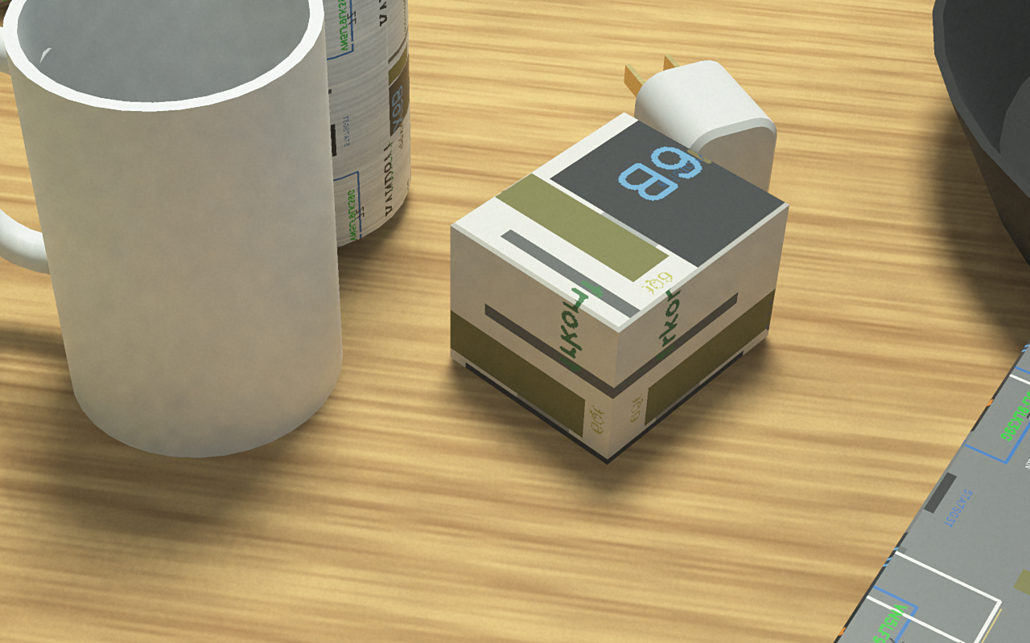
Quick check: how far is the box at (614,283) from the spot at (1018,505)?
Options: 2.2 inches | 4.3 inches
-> 4.3 inches
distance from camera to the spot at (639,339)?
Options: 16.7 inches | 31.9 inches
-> 16.7 inches
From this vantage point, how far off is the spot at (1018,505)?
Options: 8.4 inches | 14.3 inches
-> 14.3 inches
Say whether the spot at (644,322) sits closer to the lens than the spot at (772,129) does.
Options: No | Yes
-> Yes
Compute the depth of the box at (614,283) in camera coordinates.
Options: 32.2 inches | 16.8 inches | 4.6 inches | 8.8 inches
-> 16.8 inches
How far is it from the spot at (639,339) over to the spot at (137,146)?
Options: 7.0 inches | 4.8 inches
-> 4.8 inches
